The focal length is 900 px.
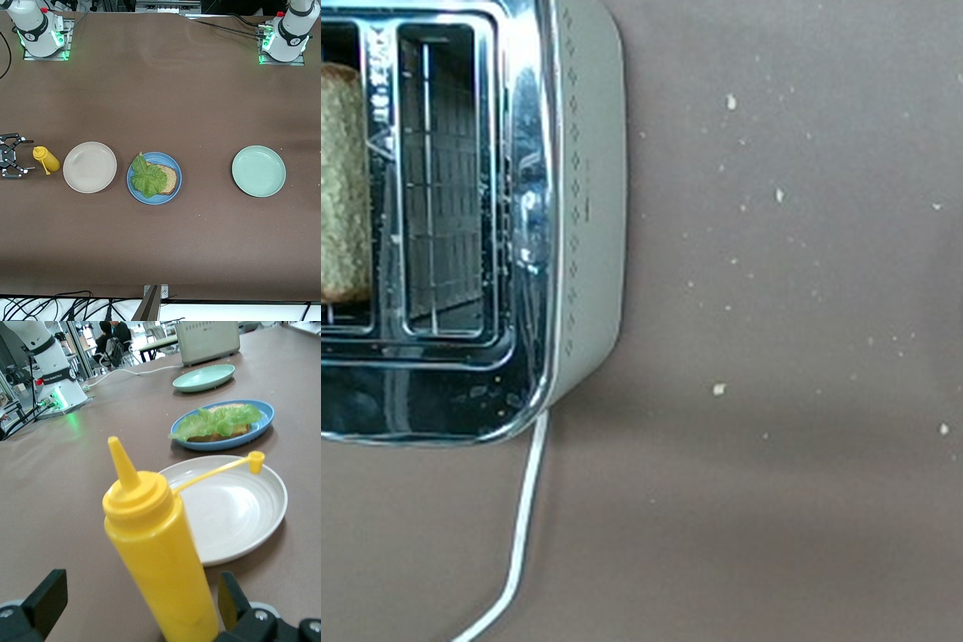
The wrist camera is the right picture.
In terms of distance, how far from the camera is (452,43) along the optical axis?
422mm

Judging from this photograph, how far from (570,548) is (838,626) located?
0.633ft

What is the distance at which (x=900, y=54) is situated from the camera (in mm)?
545

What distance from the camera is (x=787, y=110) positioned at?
562mm

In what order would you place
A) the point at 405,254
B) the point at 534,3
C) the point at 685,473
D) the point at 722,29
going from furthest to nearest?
1. the point at 685,473
2. the point at 722,29
3. the point at 405,254
4. the point at 534,3

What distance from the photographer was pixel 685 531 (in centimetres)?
61.4

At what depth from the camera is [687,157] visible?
577 mm

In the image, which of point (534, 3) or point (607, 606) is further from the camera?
point (607, 606)

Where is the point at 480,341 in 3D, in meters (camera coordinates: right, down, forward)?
(-0.073, 0.009, 0.427)

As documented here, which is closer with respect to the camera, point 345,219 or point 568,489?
point 345,219

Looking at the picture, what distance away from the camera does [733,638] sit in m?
0.619

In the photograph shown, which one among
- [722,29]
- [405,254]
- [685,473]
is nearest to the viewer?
[405,254]

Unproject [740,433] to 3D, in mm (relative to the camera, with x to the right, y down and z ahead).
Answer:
(67, 75, 597)

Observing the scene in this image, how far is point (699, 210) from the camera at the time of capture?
581 millimetres

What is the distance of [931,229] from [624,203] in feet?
0.637

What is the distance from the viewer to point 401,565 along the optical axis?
0.652 m

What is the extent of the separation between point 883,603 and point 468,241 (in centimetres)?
37.0

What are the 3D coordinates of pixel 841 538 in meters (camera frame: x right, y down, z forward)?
(0.135, 0.148, 0.595)

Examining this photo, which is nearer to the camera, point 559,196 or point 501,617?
point 559,196

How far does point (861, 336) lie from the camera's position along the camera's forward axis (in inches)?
22.60

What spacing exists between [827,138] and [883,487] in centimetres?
23.2

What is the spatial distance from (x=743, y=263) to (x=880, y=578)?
0.233m

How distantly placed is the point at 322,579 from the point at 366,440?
0.885 ft
